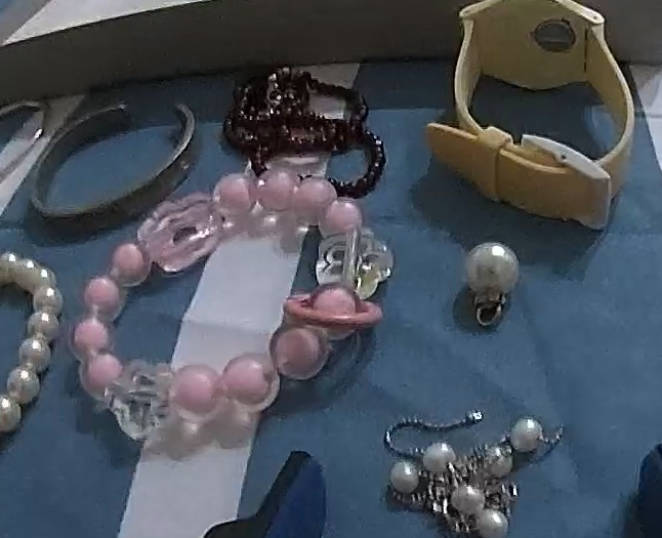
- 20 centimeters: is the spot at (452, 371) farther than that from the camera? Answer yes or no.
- no
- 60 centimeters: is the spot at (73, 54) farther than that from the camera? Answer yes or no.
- no
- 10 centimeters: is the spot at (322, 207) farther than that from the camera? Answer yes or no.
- yes
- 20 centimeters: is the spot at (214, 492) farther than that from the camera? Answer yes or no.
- no
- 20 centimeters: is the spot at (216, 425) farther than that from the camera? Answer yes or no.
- no
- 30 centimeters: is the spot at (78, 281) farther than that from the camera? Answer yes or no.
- no
